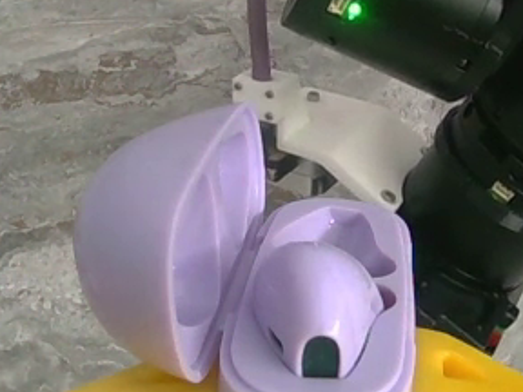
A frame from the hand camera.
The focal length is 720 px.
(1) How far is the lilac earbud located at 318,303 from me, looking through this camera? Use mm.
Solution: 70 millimetres
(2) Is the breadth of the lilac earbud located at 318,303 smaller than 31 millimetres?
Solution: Yes
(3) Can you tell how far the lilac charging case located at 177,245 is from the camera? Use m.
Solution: 0.070 metres
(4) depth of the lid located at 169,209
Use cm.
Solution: 6.8 centimetres
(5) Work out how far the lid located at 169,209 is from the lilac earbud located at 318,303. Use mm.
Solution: 17 millimetres
